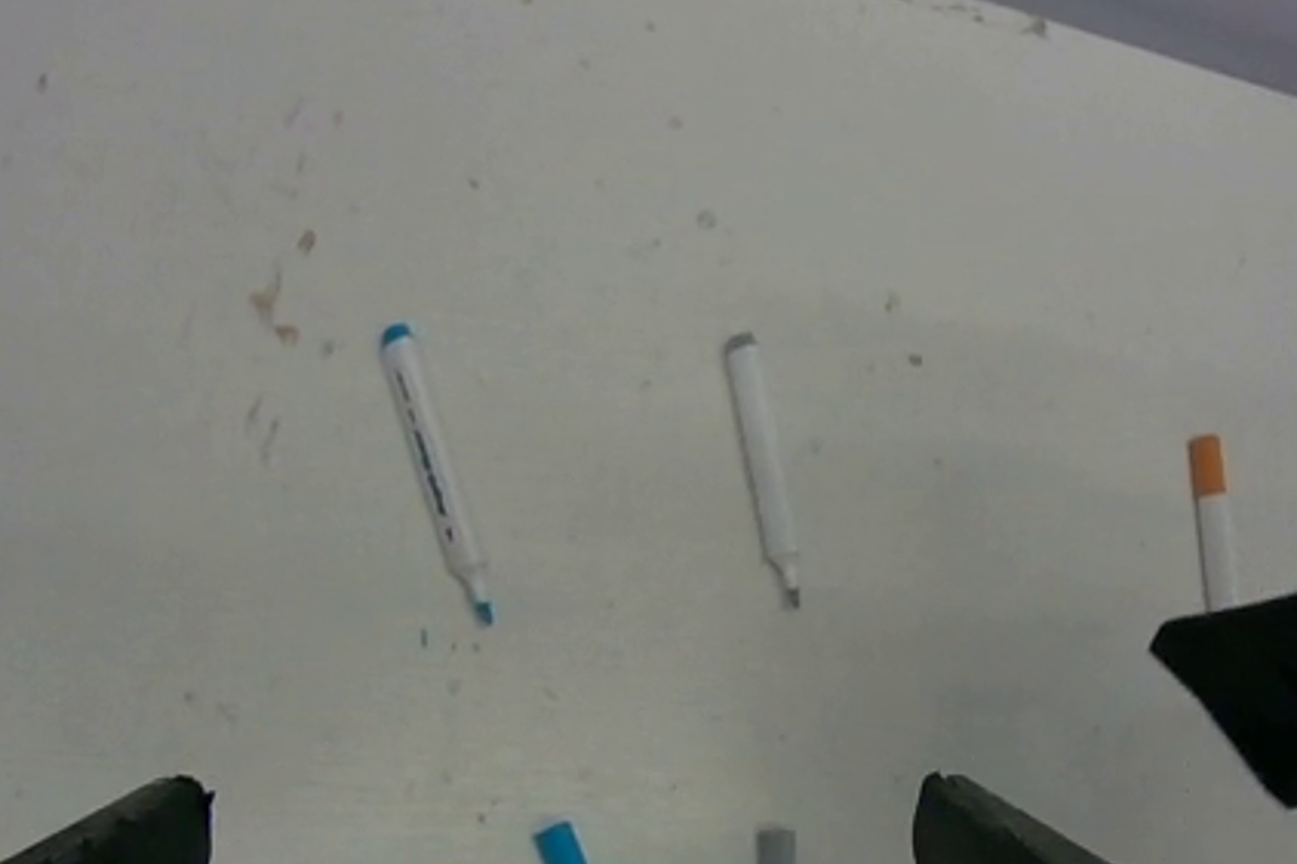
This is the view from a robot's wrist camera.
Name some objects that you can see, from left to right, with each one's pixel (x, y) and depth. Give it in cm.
white blue marker: [401, 352], 42.5 cm
white gray marker: [757, 432], 47.5 cm

